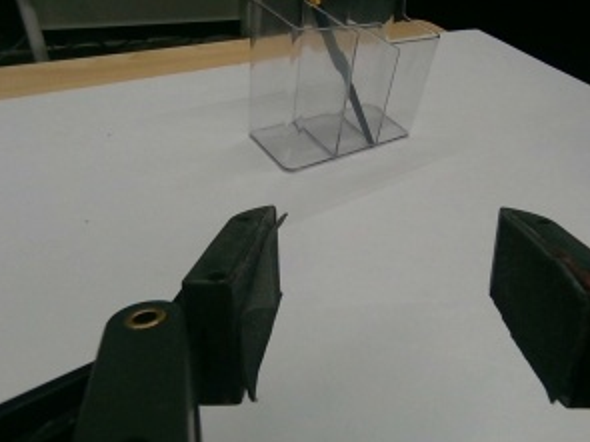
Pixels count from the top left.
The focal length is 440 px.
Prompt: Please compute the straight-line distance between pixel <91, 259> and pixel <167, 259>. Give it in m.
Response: Just about 0.037 m.

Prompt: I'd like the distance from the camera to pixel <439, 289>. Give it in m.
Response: 0.244 m or so.

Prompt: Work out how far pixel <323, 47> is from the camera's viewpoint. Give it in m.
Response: I'd estimate 0.255 m.

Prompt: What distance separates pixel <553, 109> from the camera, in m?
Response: That's 0.442 m.

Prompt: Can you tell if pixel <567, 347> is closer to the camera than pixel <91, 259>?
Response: yes

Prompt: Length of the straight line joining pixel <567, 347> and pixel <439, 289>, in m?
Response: Around 0.180 m.

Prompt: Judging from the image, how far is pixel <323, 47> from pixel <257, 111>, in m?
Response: They're about 0.078 m apart.

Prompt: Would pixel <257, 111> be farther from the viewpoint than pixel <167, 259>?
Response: yes

